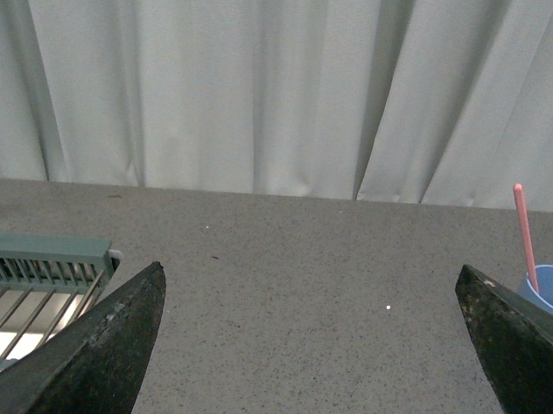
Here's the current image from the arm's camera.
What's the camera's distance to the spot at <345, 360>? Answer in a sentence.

Judging by eye, the spot at <345, 360> is 0.381 m from the camera.

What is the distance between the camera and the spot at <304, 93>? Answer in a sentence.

Looking through the camera, the spot at <304, 93> is about 0.565 m away.

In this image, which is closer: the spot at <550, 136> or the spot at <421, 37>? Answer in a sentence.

Between the spot at <550, 136> and the spot at <421, 37>, the one closer to the camera is the spot at <421, 37>.

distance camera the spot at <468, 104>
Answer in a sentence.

The distance from the camera to the spot at <468, 104> is 0.551 m.

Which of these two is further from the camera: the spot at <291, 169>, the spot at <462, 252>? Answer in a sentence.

Of the spot at <291, 169> and the spot at <462, 252>, the camera is farther from the spot at <291, 169>.

